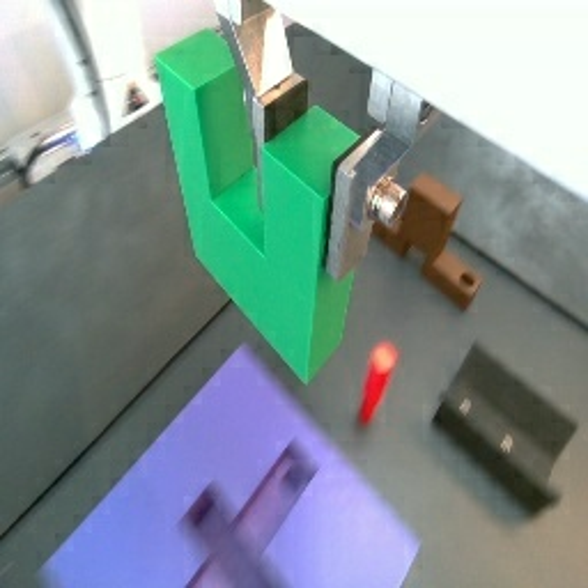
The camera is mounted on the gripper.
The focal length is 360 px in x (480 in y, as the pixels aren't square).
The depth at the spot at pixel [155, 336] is 441 millimeters.
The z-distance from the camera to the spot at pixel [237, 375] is 391 millimeters.
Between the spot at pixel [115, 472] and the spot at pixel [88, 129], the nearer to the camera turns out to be the spot at pixel [115, 472].
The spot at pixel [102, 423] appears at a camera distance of 408 millimeters.
